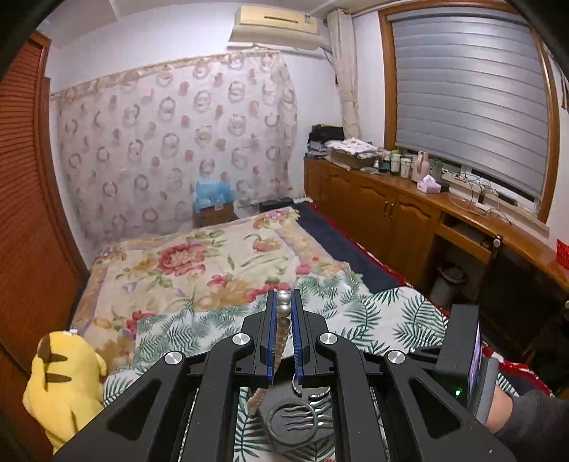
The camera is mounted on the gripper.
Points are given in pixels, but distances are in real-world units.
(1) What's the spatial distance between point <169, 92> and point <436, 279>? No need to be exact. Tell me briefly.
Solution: roughly 2.6 metres
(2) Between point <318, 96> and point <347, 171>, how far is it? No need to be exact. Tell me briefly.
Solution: Approximately 1.0 metres.
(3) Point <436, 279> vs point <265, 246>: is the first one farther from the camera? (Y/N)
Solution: Y
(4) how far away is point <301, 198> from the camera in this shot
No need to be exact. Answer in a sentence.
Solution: The camera is 2.3 metres from point <301, 198>.
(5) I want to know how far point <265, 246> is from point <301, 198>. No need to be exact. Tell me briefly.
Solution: Estimated: 1.3 metres.
